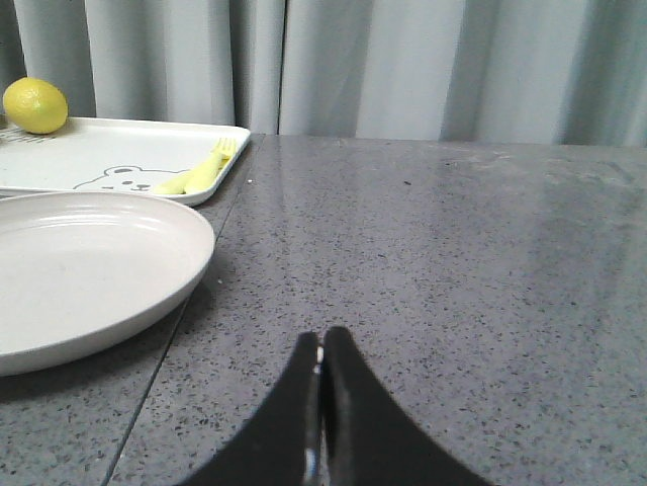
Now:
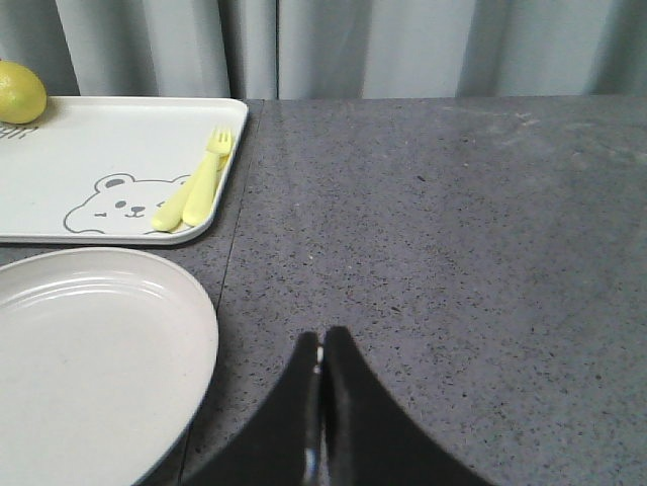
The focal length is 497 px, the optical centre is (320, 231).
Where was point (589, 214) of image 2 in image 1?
[562, 209]
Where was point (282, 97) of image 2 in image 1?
[282, 133]
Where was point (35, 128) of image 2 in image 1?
[53, 137]
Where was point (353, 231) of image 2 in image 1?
[343, 208]
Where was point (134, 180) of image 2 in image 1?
[142, 170]
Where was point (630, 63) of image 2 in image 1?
[593, 120]
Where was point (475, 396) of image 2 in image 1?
[457, 309]
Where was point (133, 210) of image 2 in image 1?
[139, 186]
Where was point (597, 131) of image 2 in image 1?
[567, 164]
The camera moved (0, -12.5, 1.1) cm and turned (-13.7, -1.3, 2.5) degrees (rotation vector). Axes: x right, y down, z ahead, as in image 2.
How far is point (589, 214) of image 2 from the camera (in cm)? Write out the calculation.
Match in image 1: (562, 209)
Lens distortion: small
Without the rotation = (562, 209) rotated by (13.7, 1.3, -2.5) degrees = (583, 74)
Parallax in y = 74 - 214 = -140 px
Pixels from centre = 74 - 231 = -157 px
Depth = (focal length · move down - pixels from centre · move ahead) / parallax = (497 · (-12.5) - (-157) · 1.1) / (-140) = (-6212.5 - (-172.7)) / (-140) = -6039.8 / (-140) = 43.1 cm
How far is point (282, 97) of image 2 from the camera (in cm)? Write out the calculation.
Match in image 1: (282, 133)
Lens distortion: small
Without the rotation = (282, 133) rotated by (13.7, 1.3, -2.5) degrees = (283, 3)
Parallax in y = 3 - 97 = -94 px
Pixels from centre = 3 - 231 = -228 px
Depth = (focal length · move down - pixels from centre · move ahead) / parallax = (497 · (-12.5) - (-228) · 1.1) / (-94) = (-6212.5 - (-250.8)) / (-94) = -5961.7 / (-94) = 63.4 cm
